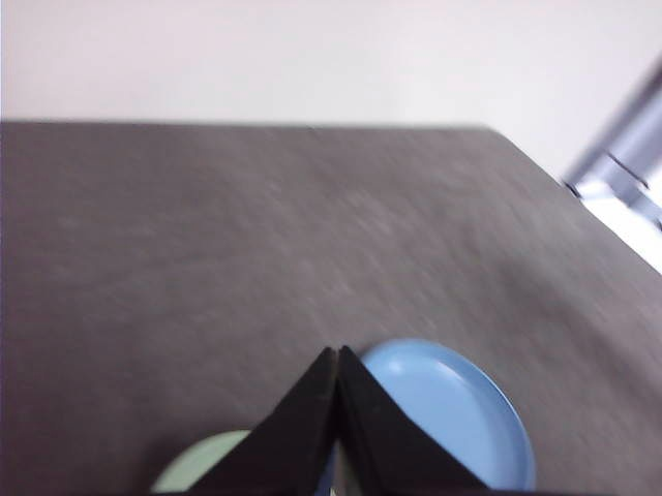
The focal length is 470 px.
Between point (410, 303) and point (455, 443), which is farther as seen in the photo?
point (410, 303)

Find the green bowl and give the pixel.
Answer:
[202,470]

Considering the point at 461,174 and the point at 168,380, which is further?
the point at 461,174

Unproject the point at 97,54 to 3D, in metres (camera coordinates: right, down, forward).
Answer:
(-0.302, -0.244, 0.591)

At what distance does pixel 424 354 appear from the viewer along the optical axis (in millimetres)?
534

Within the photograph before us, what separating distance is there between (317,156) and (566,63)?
69.5cm

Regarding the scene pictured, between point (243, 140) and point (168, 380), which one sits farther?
point (243, 140)

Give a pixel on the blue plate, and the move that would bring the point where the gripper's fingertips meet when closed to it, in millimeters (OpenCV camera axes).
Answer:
(445, 413), offset (110, 143, 368)

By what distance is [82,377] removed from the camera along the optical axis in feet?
1.330

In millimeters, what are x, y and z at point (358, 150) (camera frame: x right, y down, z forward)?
(36, -180, 858)

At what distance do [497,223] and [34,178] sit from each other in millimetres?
700

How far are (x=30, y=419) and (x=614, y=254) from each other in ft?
3.114

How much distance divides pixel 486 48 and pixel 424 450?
1.000 m

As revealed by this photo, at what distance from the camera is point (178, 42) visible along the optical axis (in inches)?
24.80

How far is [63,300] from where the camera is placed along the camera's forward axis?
1.477ft

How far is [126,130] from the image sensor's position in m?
0.668

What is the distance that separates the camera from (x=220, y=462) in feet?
0.240

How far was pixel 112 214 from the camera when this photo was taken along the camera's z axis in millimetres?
548

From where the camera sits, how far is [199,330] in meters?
0.477
